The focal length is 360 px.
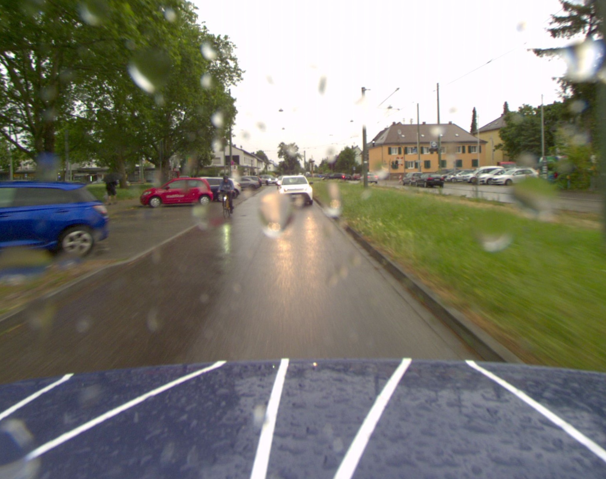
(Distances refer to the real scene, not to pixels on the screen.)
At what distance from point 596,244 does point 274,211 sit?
1182 centimetres

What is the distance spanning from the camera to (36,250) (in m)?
6.41

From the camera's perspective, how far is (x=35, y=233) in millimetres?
6339

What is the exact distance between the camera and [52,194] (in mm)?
6563

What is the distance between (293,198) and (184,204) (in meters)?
5.50

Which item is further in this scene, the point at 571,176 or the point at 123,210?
the point at 571,176

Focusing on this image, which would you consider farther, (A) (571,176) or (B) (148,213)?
(A) (571,176)

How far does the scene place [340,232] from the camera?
10357mm

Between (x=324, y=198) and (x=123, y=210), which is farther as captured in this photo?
(x=324, y=198)

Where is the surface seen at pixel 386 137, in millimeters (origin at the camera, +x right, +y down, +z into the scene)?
(16018, -19852, 68274)

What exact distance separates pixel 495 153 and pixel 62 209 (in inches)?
3286

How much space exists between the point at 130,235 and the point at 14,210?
4122 millimetres

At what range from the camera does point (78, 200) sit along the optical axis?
6742 mm

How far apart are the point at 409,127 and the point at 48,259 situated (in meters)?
72.5

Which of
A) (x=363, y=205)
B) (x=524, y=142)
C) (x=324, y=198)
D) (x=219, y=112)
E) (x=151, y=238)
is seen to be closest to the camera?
(x=151, y=238)

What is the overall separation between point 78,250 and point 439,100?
43073mm

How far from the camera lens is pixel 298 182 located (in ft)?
66.1

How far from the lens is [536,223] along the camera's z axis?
9.43m

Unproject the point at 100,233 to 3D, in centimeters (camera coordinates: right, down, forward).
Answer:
(-398, -13, 694)

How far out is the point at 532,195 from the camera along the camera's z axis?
23349 millimetres

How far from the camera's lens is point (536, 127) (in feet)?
158

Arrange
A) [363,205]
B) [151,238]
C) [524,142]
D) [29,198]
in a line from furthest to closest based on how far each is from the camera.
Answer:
[524,142]
[363,205]
[151,238]
[29,198]

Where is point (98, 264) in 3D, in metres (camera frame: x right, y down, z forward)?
(-4.02, 0.46, 7.03)
